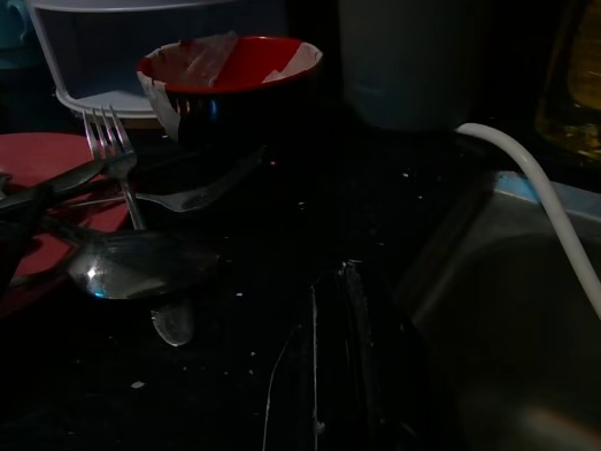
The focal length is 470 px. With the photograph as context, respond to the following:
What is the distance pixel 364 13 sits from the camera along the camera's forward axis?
0.33 m

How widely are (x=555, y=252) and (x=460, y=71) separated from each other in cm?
14.4

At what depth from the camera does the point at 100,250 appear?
8.58 inches

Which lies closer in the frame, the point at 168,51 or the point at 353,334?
the point at 353,334

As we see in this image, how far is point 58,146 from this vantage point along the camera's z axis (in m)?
0.34

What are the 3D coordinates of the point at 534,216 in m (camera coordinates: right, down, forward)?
(0.166, -0.006, 0.324)

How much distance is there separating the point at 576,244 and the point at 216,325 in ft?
0.78

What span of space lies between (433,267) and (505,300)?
0.08m

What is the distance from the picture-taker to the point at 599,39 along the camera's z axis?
0.31 m

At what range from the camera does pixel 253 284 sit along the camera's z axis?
0.24 metres

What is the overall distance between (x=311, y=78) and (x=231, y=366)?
19.0 centimetres

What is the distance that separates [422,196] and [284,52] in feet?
0.53

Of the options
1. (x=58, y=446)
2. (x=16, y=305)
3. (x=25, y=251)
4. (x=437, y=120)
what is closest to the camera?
(x=58, y=446)

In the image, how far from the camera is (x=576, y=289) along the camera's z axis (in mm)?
312

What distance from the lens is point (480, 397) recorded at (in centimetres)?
38.7

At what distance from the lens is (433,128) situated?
358 millimetres

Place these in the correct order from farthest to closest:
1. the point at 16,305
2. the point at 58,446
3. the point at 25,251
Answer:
the point at 25,251, the point at 16,305, the point at 58,446

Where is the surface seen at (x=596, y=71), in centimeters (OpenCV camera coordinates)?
(20.9, -10.8, 31.8)

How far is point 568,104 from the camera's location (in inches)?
13.25

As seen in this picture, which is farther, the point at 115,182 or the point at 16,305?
the point at 115,182

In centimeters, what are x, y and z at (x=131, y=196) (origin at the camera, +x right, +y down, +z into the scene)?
(-9.6, -1.7, 26.5)

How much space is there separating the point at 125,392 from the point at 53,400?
0.03 metres
